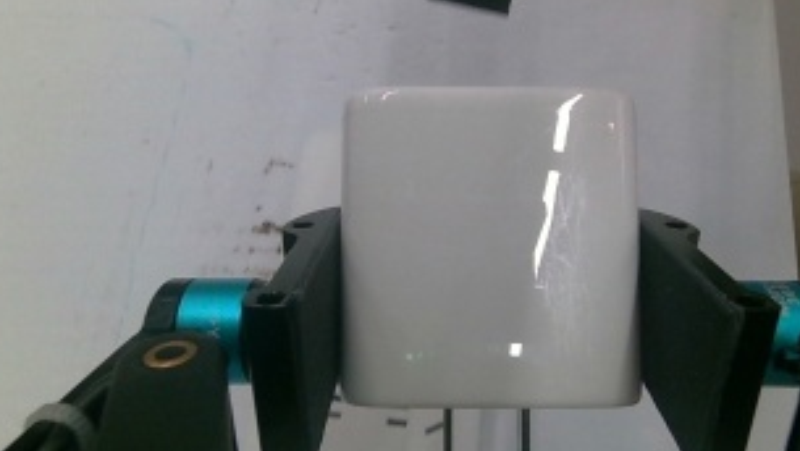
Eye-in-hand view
What's the camera depth reading for the white plug adapter?
A: 28 cm B: 10 cm C: 16 cm
B
What's the white plug adapter's width?
A: 2 cm B: 5 cm C: 11 cm
B
